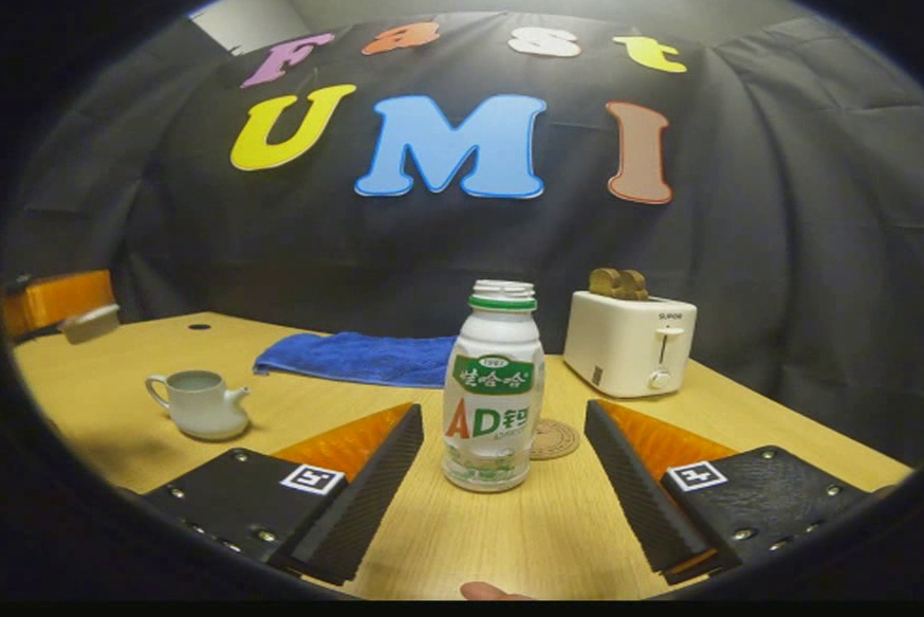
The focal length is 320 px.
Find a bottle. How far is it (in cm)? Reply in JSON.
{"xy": [497, 363], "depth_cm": 17.2}
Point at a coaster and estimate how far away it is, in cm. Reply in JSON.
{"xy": [558, 439], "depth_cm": 28.0}
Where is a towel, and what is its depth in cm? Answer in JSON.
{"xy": [351, 358], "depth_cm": 41.1}
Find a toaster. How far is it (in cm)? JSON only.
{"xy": [629, 337], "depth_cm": 36.4}
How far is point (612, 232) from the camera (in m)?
0.552
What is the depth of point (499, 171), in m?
0.540
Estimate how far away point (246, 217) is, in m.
0.562
